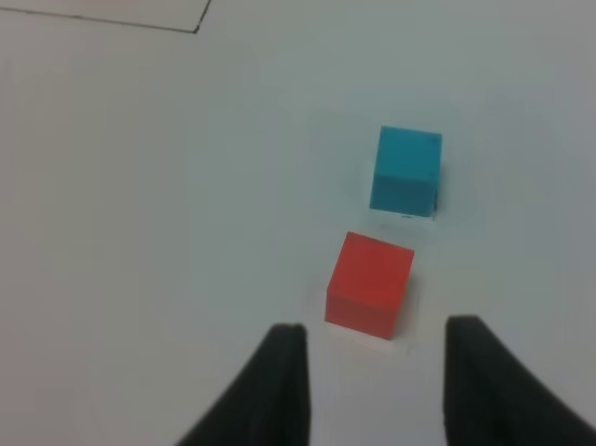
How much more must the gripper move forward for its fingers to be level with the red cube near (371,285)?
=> approx. 8.4 in
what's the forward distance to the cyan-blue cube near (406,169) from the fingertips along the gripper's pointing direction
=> approx. 11.1 in
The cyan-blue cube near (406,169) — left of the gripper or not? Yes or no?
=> no
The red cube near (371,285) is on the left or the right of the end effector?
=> right
